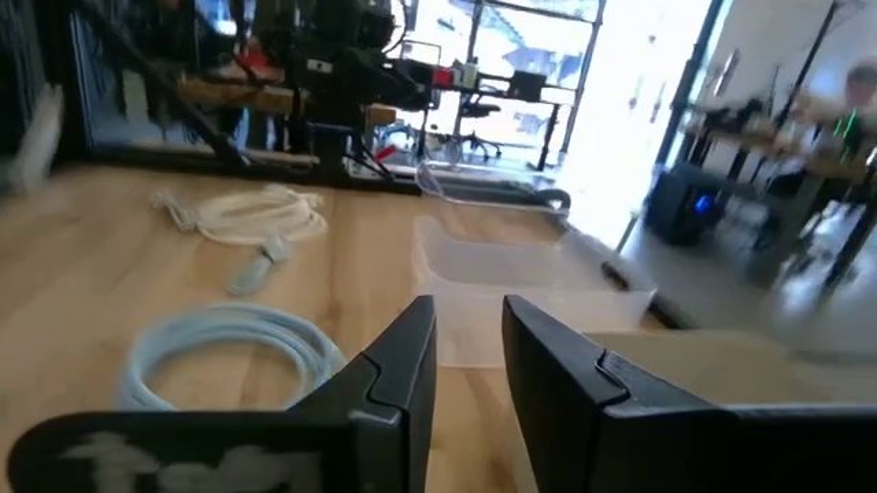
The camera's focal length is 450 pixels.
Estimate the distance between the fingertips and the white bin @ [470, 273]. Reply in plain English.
Distance from the fingertips to the white bin @ [470, 273]: 37.7 centimetres.
